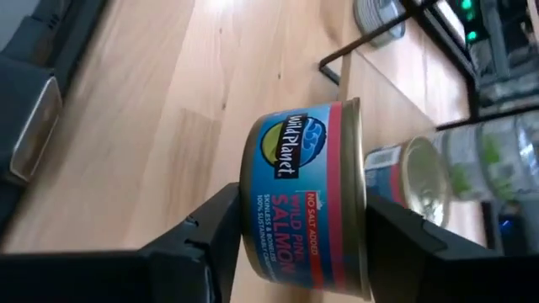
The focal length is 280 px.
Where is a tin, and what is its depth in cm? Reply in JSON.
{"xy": [303, 193], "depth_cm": 8.7}
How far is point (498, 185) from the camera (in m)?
0.27
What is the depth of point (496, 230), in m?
0.56
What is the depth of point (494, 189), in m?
0.27
